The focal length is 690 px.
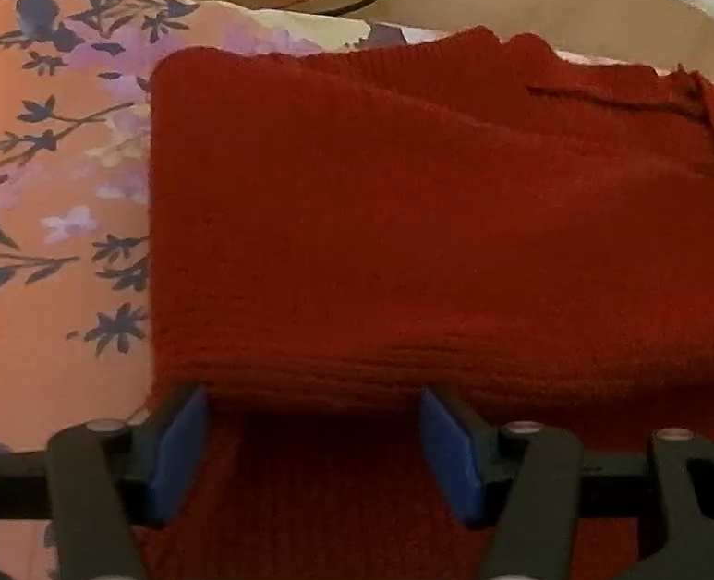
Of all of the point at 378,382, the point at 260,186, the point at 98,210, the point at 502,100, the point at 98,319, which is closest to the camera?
the point at 378,382

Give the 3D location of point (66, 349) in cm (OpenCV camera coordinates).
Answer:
(-8.8, 1.9, 19.5)

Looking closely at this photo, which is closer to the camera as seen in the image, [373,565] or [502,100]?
[373,565]

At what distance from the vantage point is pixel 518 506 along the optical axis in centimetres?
8.1

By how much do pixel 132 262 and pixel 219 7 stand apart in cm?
15.1

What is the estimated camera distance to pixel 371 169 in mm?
183

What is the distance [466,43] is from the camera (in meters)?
0.320

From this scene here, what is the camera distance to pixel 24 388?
0.183m

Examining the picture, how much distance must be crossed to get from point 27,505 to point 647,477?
91 mm

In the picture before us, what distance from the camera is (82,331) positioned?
20.1 cm

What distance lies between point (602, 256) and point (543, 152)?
40 millimetres

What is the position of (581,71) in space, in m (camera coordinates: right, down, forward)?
(0.122, -0.115, 0.342)

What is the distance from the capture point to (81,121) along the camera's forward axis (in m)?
0.262

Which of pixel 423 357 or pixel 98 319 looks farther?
pixel 98 319

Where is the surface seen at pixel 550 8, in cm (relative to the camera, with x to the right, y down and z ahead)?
(14.0, -19.6, 44.4)

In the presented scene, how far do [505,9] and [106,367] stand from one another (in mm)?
362

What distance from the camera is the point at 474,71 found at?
1.015 feet

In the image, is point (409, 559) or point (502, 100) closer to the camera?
point (409, 559)

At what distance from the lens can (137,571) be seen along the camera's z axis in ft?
0.216

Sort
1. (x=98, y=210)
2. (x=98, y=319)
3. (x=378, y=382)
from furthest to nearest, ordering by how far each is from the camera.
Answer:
(x=98, y=210)
(x=98, y=319)
(x=378, y=382)

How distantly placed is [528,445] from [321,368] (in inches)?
2.21

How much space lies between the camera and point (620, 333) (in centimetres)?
16.1

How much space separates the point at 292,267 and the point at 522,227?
6.3 cm
